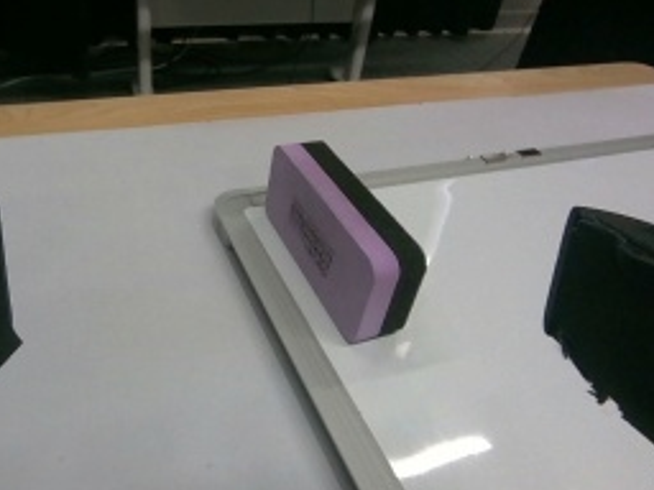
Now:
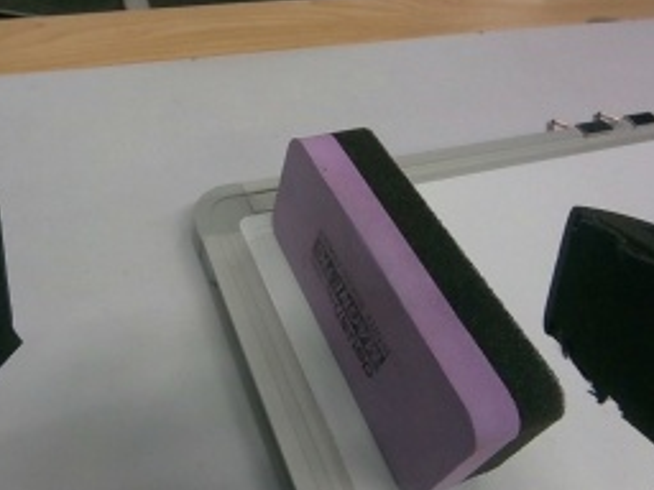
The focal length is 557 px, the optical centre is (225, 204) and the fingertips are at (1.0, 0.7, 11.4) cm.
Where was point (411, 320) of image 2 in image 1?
[342, 225]
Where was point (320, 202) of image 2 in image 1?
[293, 179]
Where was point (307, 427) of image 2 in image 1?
[288, 311]
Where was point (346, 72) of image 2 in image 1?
[319, 128]
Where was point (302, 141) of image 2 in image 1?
[282, 147]
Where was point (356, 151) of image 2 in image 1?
[315, 152]
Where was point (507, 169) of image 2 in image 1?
[429, 182]
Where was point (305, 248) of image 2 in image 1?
[286, 212]
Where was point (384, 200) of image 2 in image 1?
[330, 174]
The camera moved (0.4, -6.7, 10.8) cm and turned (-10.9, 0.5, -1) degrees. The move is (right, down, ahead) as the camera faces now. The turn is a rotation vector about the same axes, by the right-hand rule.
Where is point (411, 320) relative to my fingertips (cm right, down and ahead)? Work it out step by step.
Same point in image 1: (342, 225)
Lens distortion: small
Corrected for the turn = (342, 225) rotated by (10.9, -0.5, 1) degrees = (339, 120)
Disparity in y = 120 - 320 = -200 px
Pixels from centre = 120 - 204 = -84 px
Depth = (focal length * move down - pixels from centre * move ahead) / disparity = (557 * (-6.7) - (-84) * 10.8) / (-200) = (-3731.9 - (-907.2)) / (-200) = -2824.7 / (-200) = 14.1 cm
Right of the camera = (x - centre x) * depth / focal length = (411 - 225) * 14.1 / 557 = 4.7 cm
Down from the camera = (y - centre y) * depth / focal length = (320 - 204) * 14.1 / 557 = 2.9 cm
Offset = (right, down, depth) - fingertips = (4.7, 2.9, 14.1) - (1.0, 0.7, 11.4) = (3.7, 2.2, 2.7) cm
Would the fingertips close on that exact spot? no
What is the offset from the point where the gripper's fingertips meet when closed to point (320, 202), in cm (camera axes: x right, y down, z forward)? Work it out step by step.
Same point in image 1: (293, 179)
Lens distortion: small
Corrected for the turn = (293, 179) rotated by (10.9, -0.5, 1) degrees = (291, 72)
Disparity in y = 72 - 202 = -130 px
Pixels from centre = 72 - 204 = -132 px
Depth = (focal length * move down - pixels from centre * move ahead) / disparity = (557 * (-6.7) - (-132) * 10.8) / (-130) = (-3731.9 - (-1425.6)) / (-130) = -2306.3 / (-130) = 17.7 cm
Right of the camera = (x - centre x) * depth / focal length = (320 - 225) * 17.7 / 557 = 3.0 cm
Down from the camera = (y - centre y) * depth / focal length = (202 - 204) * 17.7 / 557 = -0.1 cm
Offset = (right, down, depth) - fingertips = (3.0, -0.1, 17.7) - (1.0, 0.7, 11.4) = (2.0, -0.8, 6.3) cm
Would the fingertips close on that exact spot? no
